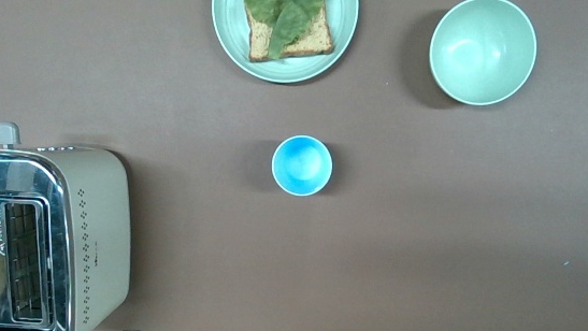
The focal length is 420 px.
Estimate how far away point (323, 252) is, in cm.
63.3
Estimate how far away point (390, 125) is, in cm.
60.1
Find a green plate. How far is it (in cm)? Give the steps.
Pixel: (230, 23)
Opposite edges: (212, 10), (358, 10)
Apparent size = 358 - 212 = 146 px
True size ≈ 19.9 cm
Distance = focal length * true size / apparent size = 420 * 19.9 / 146 = 57.2 cm
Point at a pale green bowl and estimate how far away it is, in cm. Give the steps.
Pixel: (484, 44)
Opposite edges: (430, 51), (535, 51)
Apparent size = 535 - 430 = 105 px
True size ≈ 13.1 cm
Distance = focal length * true size / apparent size = 420 * 13.1 / 105 = 52.4 cm
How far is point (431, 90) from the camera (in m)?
0.591
